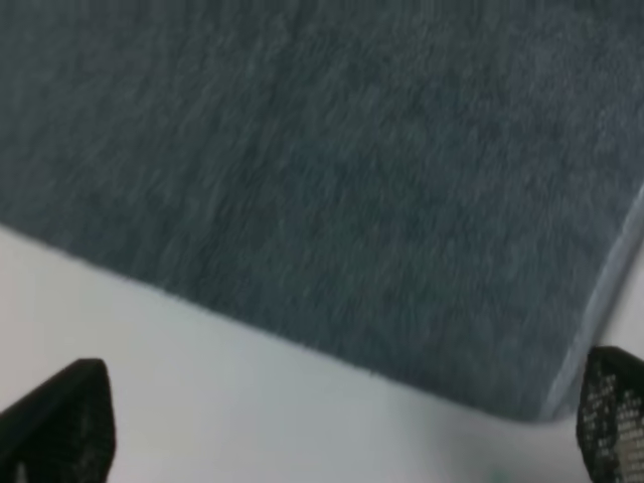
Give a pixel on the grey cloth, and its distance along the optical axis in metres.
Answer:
(322, 181), 0.242 metres

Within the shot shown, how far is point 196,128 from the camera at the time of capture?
248 mm

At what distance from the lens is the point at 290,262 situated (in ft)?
0.81

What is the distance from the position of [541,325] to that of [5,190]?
0.23 metres

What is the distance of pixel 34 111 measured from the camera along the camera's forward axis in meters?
0.26

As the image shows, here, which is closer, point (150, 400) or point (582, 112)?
point (582, 112)

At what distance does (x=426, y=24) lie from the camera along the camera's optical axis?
22.9cm

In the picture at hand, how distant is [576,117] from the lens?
0.738 ft

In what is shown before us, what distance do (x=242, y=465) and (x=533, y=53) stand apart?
206 millimetres

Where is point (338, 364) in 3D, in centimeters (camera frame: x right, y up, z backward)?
(0.6, -5.2, -25.8)

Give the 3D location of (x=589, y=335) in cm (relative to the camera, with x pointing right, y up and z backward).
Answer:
(10.3, -3.7, -24.1)

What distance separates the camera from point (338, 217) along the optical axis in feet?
0.80

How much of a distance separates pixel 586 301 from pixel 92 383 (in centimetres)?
19.5

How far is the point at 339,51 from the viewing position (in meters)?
0.23

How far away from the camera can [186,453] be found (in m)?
0.27
